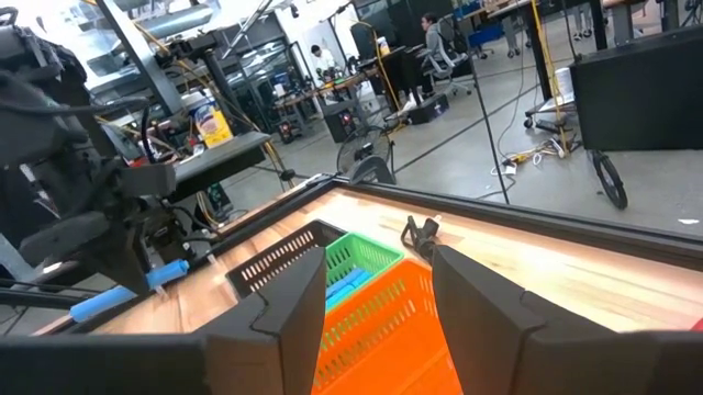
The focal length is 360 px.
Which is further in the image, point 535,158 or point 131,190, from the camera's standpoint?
point 535,158

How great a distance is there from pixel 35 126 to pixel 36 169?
0.247 feet

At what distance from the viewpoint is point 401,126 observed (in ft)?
16.485

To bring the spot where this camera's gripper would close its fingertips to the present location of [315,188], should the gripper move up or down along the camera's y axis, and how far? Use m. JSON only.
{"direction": "up", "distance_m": 0.046}

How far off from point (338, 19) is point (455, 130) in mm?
2274

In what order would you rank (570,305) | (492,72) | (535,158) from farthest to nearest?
(492,72)
(535,158)
(570,305)

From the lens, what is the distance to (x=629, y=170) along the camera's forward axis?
6.239 feet

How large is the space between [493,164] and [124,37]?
250.0cm

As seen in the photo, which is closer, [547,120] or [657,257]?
[657,257]

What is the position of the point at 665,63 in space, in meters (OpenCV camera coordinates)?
(1.567, -0.676, 1.739)

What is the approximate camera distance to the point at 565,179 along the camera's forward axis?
2.113 meters

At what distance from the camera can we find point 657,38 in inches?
72.79

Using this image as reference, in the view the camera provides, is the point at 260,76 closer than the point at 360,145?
No

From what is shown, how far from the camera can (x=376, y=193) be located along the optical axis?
677 mm

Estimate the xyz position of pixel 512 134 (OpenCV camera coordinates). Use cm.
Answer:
(145.2, -57.9, 312.6)

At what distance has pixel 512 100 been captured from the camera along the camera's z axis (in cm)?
401.4

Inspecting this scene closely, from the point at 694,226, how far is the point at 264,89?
15.952 feet

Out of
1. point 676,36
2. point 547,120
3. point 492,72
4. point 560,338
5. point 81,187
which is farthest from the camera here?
point 492,72

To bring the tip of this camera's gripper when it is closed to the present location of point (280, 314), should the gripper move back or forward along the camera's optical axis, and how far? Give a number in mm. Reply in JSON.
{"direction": "back", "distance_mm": 45}

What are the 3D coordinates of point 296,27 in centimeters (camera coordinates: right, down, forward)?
(-71.3, -236.2, 485.9)

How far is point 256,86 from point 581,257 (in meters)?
5.277

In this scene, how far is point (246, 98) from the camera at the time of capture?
512.9 centimetres

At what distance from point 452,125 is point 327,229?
3.887m

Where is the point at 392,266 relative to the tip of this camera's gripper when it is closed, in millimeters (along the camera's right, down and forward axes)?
(32, 45, 230)

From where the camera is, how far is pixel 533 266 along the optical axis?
35.3 cm

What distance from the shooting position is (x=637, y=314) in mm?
265

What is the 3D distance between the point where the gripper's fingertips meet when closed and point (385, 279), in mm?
233
